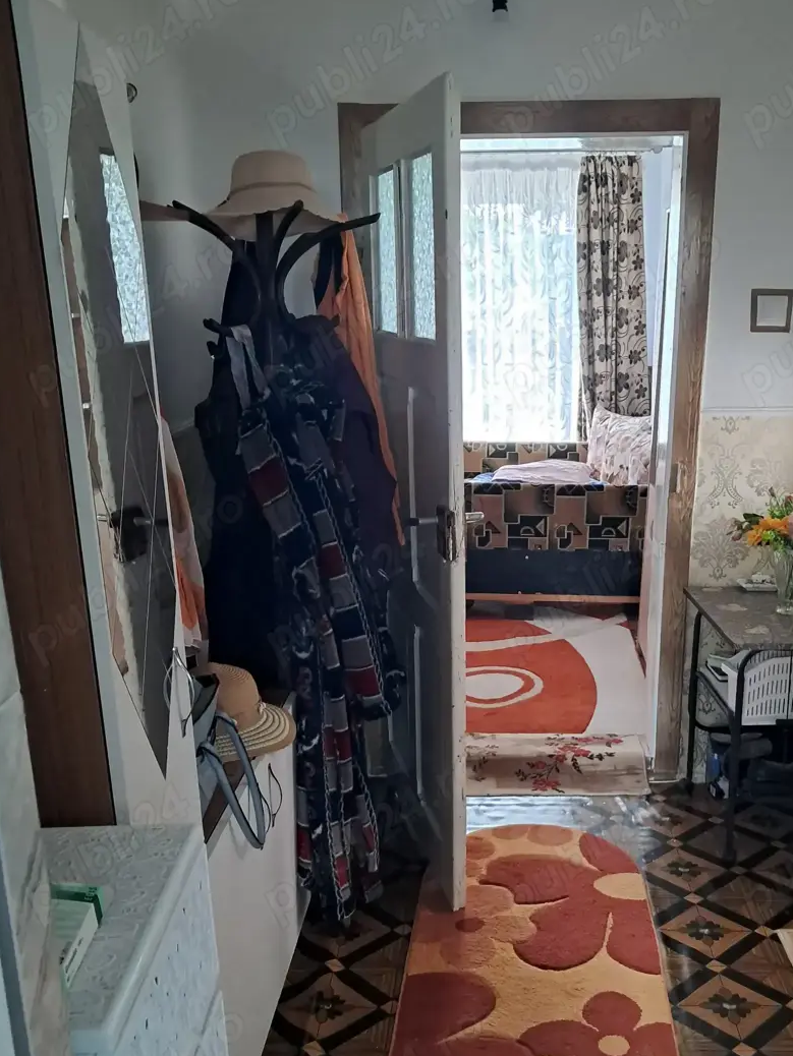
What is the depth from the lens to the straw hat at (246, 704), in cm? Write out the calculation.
Opposite edges: (211, 662), (277, 752)
Actual size across the view ~ 24.4 cm
Apparent size = sqrt((277 - 211)**2 + (752 - 662)**2) = 112 px
Focal length ~ 1060 px
Distance from the camera = focal length * actual size / apparent size = 1060 * 24.4 / 112 = 230.9 cm
